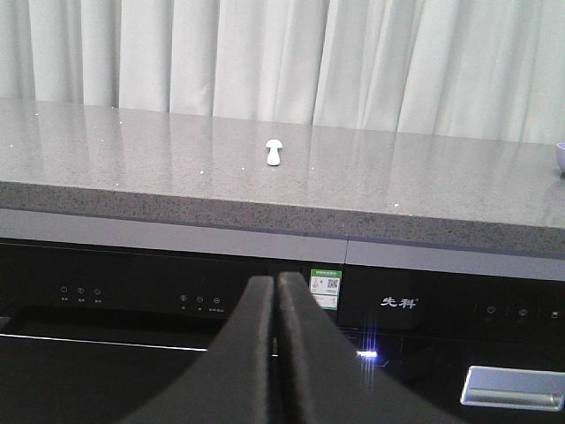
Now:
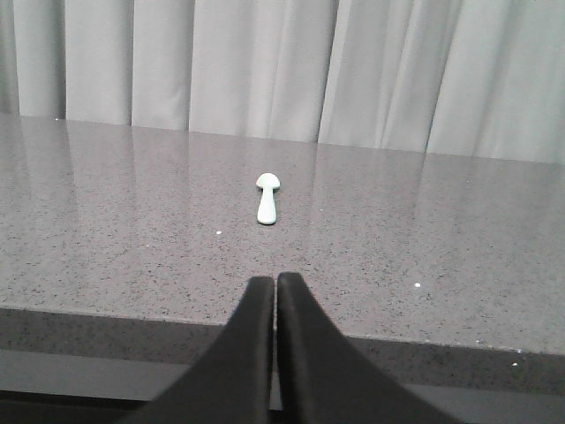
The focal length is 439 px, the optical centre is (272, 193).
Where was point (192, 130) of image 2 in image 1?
[215, 115]
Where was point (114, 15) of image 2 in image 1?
[158, 28]
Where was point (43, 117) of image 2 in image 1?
[101, 106]
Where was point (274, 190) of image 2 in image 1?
[279, 149]
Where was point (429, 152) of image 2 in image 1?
[398, 131]
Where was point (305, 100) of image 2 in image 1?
[302, 92]
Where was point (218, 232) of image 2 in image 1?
[242, 168]
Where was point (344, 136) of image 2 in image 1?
[333, 120]
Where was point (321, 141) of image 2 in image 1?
[315, 124]
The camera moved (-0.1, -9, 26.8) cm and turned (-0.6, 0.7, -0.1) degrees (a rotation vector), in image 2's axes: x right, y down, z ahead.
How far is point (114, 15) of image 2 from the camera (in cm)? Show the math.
Match in image 1: (158, 28)
Lens distortion: small
Corrected for the turn = (158, 28) rotated by (0.6, -0.7, 0.1) degrees = (152, 22)
Disparity in x = 152 - 114 = 38 px
Pixels from centre = 152 - 272 = -120 px
Depth = (focal length × move right - pixels from centre × move ahead) / disparity = (439 × (-0.1) - (-120) × 26.8) / 38 = (-43.9 - (-3216)) / 38 = 3172.1 / 38 = 83.5 cm
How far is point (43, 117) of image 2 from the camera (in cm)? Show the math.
Match in image 1: (101, 106)
Lens distortion: small
Corrected for the turn = (101, 106) rotated by (0.6, -0.7, 0.1) degrees = (95, 100)
Disparity in x = 95 - 43 = 52 px
Pixels from centre = 95 - 272 = -177 px
Depth = (focal length × move right - pixels from centre × move ahead) / disparity = (439 × (-0.1) - (-177) × 26.8) / 52 = (-43.9 - (-4743.6)) / 52 = 4699.7 / 52 = 90.4 cm
